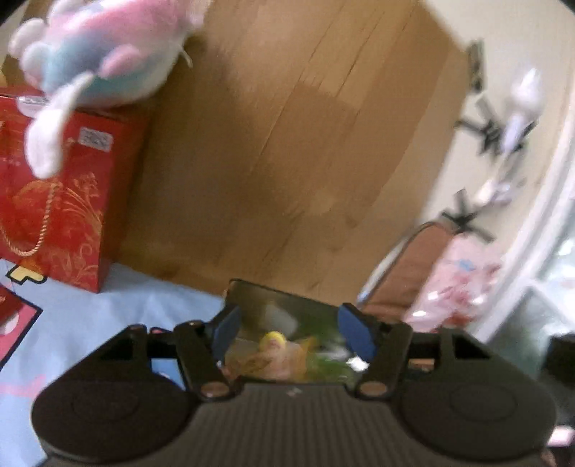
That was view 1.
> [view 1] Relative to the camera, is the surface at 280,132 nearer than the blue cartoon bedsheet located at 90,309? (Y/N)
N.
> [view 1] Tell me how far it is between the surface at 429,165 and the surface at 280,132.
Roughly 23.4 cm.
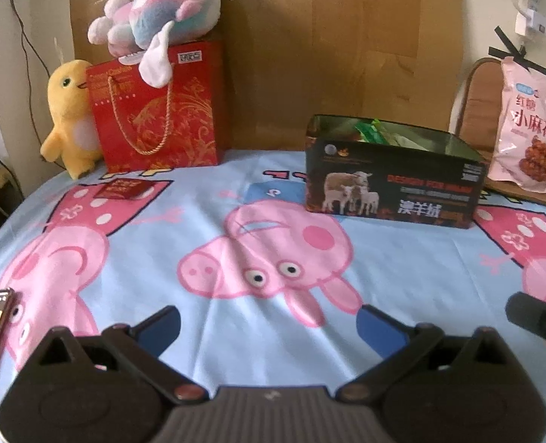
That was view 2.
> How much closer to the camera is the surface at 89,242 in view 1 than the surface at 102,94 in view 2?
12.9 cm.
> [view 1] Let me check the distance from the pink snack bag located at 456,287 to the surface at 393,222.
Roughly 16.5 cm.
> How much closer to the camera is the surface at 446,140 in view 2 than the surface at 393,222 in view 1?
8.2 cm.
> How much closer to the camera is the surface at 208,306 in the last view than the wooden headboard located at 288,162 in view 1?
13.0 cm.
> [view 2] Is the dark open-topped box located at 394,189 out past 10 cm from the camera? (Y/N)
Y.
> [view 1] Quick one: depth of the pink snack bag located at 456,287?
Roughly 39.9 cm.
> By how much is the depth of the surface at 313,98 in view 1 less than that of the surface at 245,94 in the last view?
16.2 cm.
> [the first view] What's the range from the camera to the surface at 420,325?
Roughly 43.7 cm.
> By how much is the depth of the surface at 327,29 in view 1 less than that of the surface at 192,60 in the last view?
7.6 cm.
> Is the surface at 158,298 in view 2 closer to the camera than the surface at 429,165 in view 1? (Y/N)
Y.
